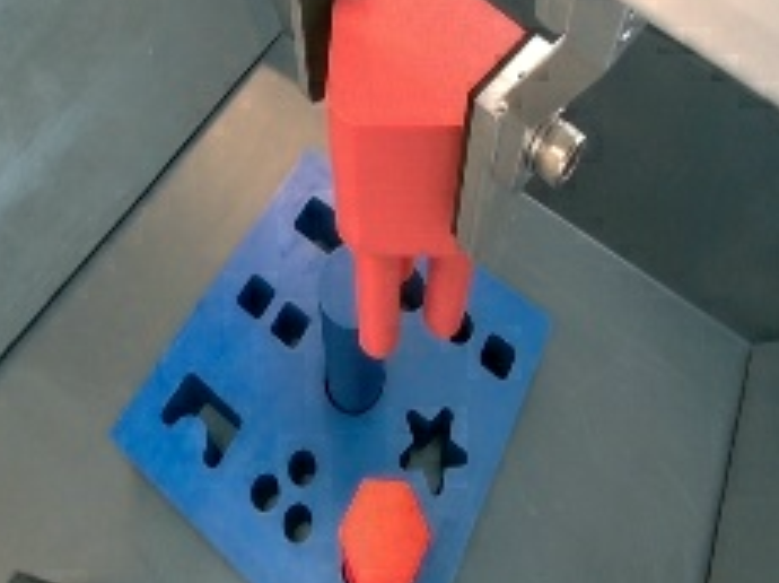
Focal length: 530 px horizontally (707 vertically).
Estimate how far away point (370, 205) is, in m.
0.13
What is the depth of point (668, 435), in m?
0.42
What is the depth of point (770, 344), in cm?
42.9
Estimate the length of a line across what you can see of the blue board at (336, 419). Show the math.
Physical span ≈ 22.5 cm
Edge pixels: (192, 319), (475, 516)
Span in pixels = √((475 − 192)² + (516 − 319)²) = 345 px
